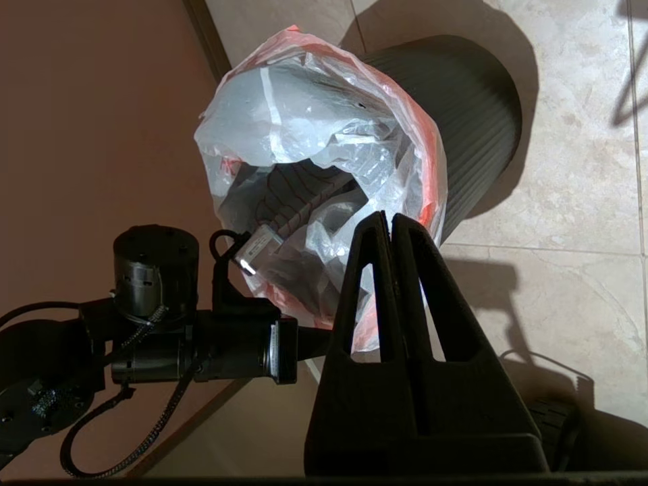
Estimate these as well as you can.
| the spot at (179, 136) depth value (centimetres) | 75.2 |
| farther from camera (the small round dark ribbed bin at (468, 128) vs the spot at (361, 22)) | spot at (361, 22) |
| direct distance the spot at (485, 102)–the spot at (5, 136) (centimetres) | 60.2 |
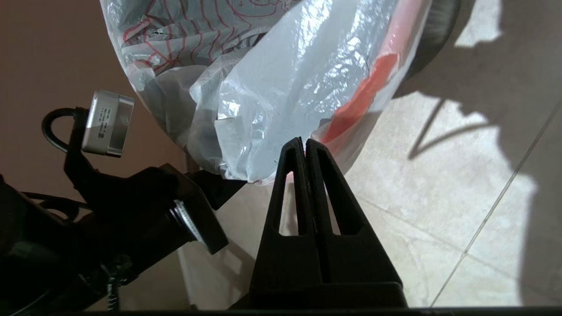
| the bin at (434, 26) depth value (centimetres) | 32.1 |
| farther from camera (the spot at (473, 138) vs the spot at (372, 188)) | spot at (372, 188) |
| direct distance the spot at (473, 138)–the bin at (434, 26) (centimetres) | 14.1 |
